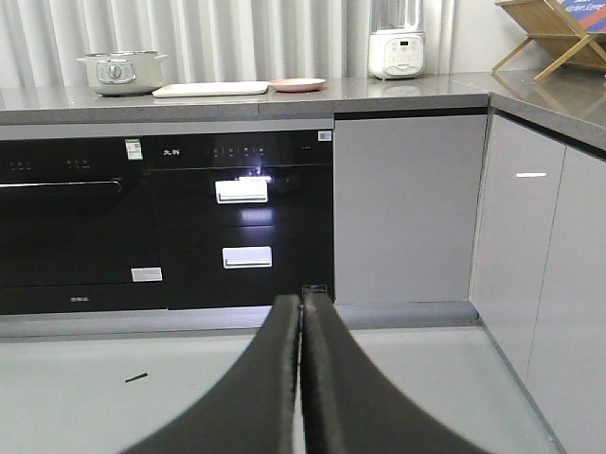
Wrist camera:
**Question:** Find the true width of the pot. Measure in feet. Leave out the unit.
**Answer:** 0.4

